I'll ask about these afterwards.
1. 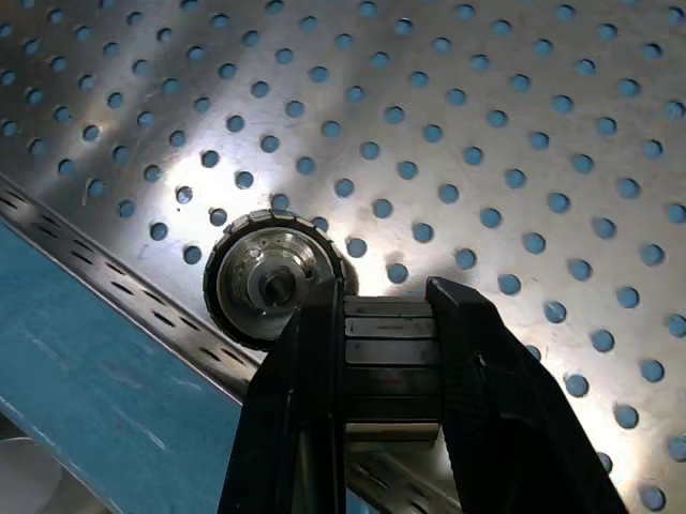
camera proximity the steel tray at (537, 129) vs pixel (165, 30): the steel tray at (537, 129)
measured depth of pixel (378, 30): 0.160 m
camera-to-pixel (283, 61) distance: 0.161 m
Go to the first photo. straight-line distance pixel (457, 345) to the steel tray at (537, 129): 0.105 m
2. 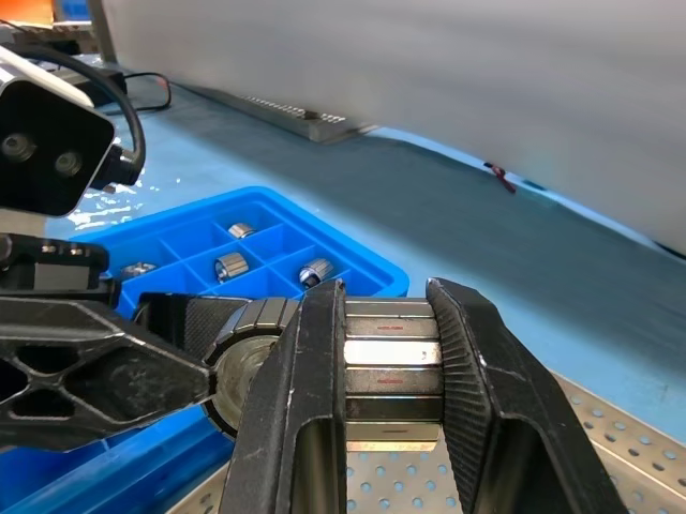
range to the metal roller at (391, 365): 0.081 m
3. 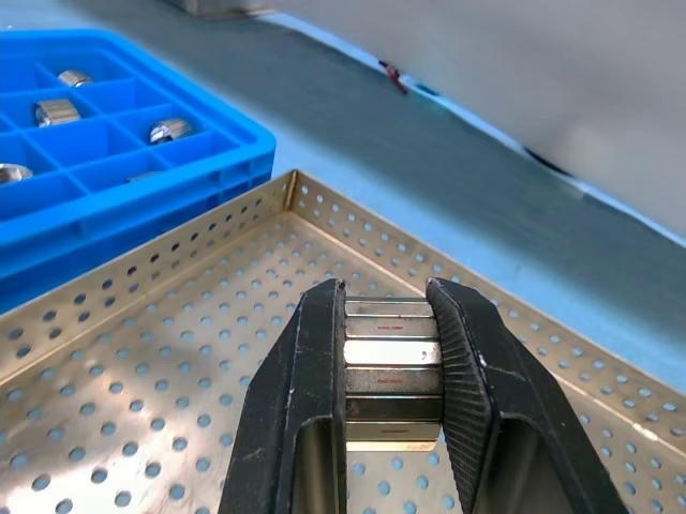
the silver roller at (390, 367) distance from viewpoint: 0.079 m
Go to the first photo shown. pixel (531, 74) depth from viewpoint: 0.150 m
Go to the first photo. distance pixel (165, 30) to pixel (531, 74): 0.144 m
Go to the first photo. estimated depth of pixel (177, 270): 0.150 m
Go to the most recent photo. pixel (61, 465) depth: 0.172 m
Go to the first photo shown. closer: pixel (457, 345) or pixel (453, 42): pixel (457, 345)
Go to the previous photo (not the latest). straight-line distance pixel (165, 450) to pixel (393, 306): 0.185 m
